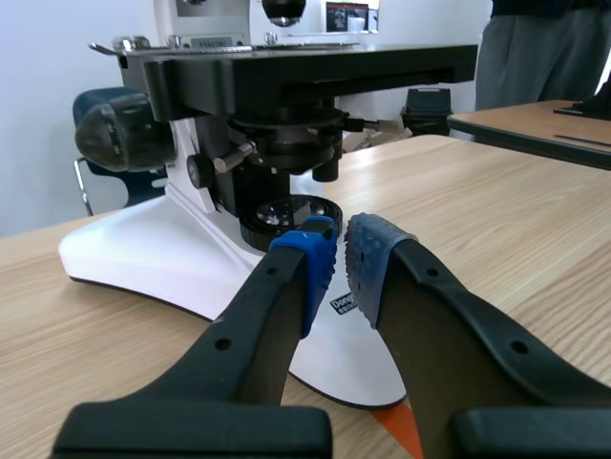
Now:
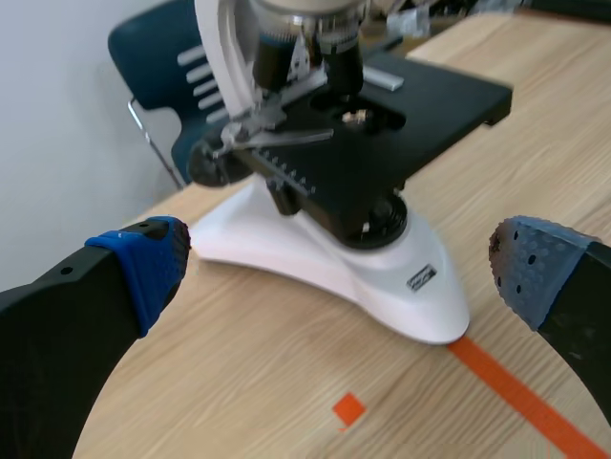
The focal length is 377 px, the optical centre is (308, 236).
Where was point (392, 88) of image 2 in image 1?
[338, 41]
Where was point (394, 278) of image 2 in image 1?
hidden
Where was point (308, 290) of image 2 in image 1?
[200, 330]
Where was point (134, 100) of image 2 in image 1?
[82, 160]
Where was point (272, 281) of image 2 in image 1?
[154, 316]
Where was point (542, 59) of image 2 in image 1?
[488, 166]
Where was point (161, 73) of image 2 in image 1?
hidden
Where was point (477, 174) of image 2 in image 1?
[427, 239]
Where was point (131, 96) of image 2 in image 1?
[82, 156]
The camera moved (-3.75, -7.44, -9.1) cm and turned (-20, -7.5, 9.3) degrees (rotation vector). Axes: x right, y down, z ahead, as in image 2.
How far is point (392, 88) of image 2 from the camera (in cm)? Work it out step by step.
Same point in image 1: (338, 41)
Lens distortion: small
Without the rotation = (338, 41) rotated by (20, 7.5, -9.3) degrees = (350, -187)
Parallax in y = -187 − 88 = -275 px
Pixels from centre = -187 − 236 = -423 px
Depth = (focal length × move down − pixels from centre × move ahead) / parallax = (377 × (-7.44) − (-423) × (-9.1)) / (-275) = (-2804.88 − 3849.3) / (-275) = -6654.18 / (-275) = 24.2 cm
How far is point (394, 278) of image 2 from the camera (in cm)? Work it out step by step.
Same point in image 1: hidden, so can't triangulate
Estimated depth ≈ 28.9 cm
